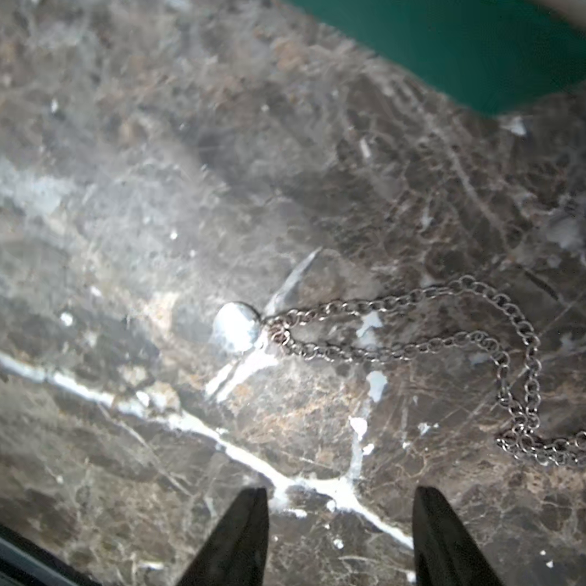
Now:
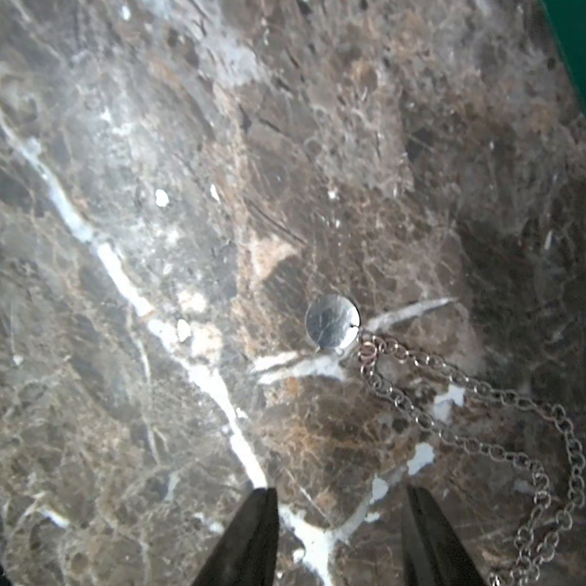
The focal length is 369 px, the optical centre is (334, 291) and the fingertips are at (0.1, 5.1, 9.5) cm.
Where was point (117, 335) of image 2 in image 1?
[106, 427]
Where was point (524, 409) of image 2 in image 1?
[436, 297]
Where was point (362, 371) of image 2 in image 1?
[285, 348]
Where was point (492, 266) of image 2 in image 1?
[332, 202]
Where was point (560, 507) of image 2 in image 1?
[523, 355]
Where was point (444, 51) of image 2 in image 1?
[177, 64]
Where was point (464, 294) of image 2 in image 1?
[325, 239]
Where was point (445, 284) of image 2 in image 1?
[304, 242]
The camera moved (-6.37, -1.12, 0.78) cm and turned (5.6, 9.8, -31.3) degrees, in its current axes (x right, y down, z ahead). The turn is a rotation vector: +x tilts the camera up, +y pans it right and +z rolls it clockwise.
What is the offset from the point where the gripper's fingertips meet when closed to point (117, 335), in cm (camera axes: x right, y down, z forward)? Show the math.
Match in image 1: (106, 427)
Lens distortion: small
Corrected for the turn = (106, 427) rotated by (-5.6, -9.8, 31.3) degrees = (-56, 307)
Shift in x = -56 - 117 = -173 px
Pixels from centre = -56 - 334 = -390 px
Depth = (focal length * move right - pixels from centre * move ahead) / shift = (369 * (-6.37) - (-390) * 0.78) / (-173) = (-2350.53 - (-304.2)) / (-173) = -2046.33 / (-173) = 11.8 cm
Right of the camera = (x - centre x) * depth / focal length = (117 - 334) * 11.8 / 369 = -6.9 cm
Down from the camera = (y - centre y) * depth / focal length = (335 - 291) * 11.8 / 369 = 1.4 cm
Offset = (right, down, depth) - fingertips = (-6.9, 1.4, 11.8) - (0.1, 5.1, 9.5) = (-7.0, -3.7, 2.3) cm
Between the fingers? no
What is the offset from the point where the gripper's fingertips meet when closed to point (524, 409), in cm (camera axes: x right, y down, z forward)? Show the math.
Match in image 1: (436, 297)
Lens distortion: small
Corrected for the turn = (436, 297) rotated by (-5.6, -9.8, 31.3) degrees = (347, 366)
Shift in x = 347 - 524 = -177 px
Pixels from centre = 347 - 334 = 13 px
Depth = (focal length * move right - pixels from centre * move ahead) / shift = (369 * (-6.37) - 13 * 0.78) / (-177) = (-2350.53 - 10.14) / (-177) = -2360.67 / (-177) = 13.3 cm
Right of the camera ~ 6.9 cm
Down from the camera ~ 4.0 cm
Offset = (right, down, depth) - fingertips = (6.9, 4.0, 13.3) - (0.1, 5.1, 9.5) = (6.8, -1.1, 3.8) cm
Between the fingers? no
